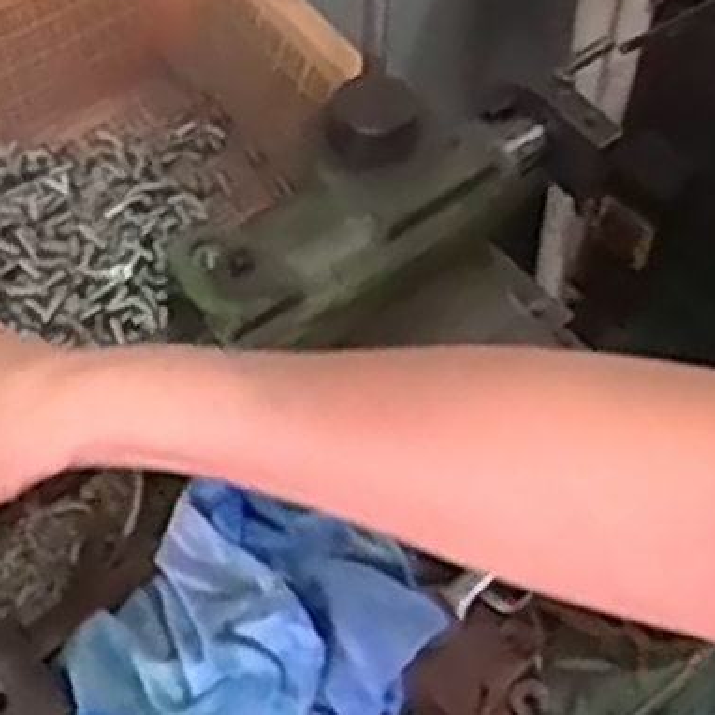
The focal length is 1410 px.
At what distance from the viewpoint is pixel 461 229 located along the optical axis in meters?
0.558

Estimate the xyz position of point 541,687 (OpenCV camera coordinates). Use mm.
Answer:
(87, 155, 669)

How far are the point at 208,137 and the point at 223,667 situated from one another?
0.473m

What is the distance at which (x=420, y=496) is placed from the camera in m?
0.392

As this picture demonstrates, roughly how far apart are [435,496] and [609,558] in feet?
0.163

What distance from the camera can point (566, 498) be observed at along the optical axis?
1.223ft

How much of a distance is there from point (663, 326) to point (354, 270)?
729 millimetres

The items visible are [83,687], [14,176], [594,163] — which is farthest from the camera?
[14,176]

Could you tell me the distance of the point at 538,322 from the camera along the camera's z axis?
671mm

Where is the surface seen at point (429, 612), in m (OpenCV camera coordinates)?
(0.025, 0.087, 0.485)

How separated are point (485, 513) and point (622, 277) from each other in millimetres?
848

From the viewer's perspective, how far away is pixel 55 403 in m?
0.425

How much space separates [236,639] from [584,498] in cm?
14.7

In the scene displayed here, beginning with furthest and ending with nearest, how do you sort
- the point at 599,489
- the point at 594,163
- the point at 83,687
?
the point at 594,163 > the point at 83,687 > the point at 599,489

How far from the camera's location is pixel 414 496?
0.393 meters

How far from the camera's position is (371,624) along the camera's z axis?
47.6cm

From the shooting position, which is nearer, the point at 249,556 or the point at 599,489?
the point at 599,489

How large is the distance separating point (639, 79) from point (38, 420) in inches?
27.35

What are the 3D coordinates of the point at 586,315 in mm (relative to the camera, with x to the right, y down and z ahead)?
(210, -39, 1289)

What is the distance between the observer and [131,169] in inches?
33.33

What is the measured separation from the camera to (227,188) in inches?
33.62

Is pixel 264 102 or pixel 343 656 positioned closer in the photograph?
pixel 343 656

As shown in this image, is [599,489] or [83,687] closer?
[599,489]
